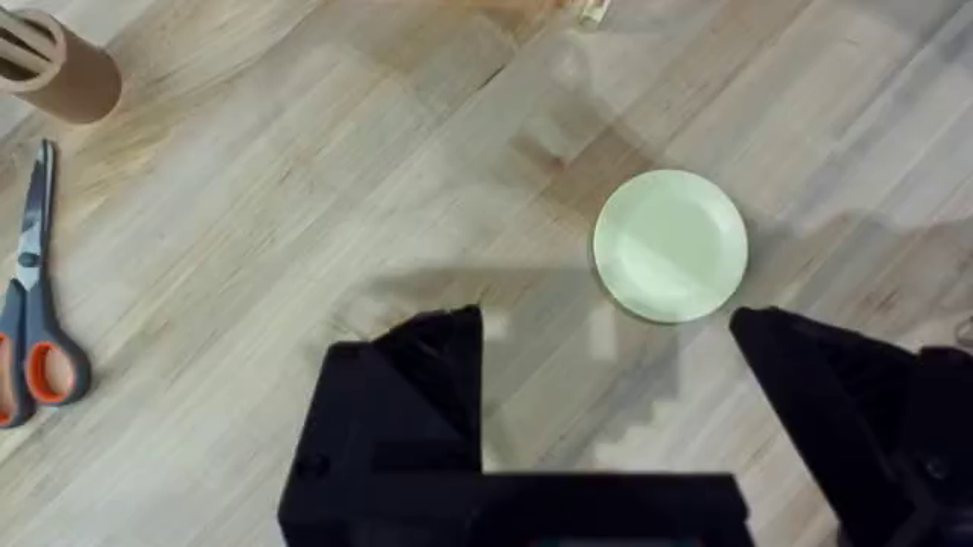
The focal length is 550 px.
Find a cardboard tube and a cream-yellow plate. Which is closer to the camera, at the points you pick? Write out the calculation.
Cardboard tube: at (61, 66), depth ≈ 36.9 cm
Cream-yellow plate: at (669, 246), depth ≈ 41.5 cm
Comparison: 36.9 < 41.5
Answer: cardboard tube
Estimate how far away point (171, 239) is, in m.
0.414
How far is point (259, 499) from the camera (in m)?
0.397
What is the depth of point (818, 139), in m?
0.429
